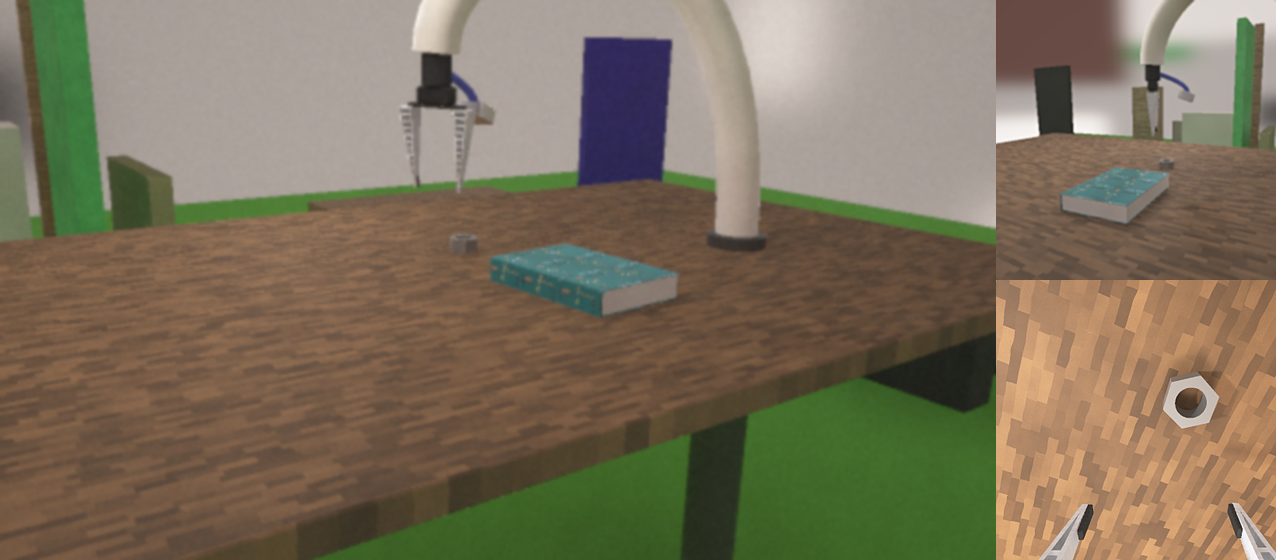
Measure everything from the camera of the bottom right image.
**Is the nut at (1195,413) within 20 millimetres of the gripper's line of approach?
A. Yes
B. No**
B

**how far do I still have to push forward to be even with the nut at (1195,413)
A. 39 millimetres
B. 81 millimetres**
B

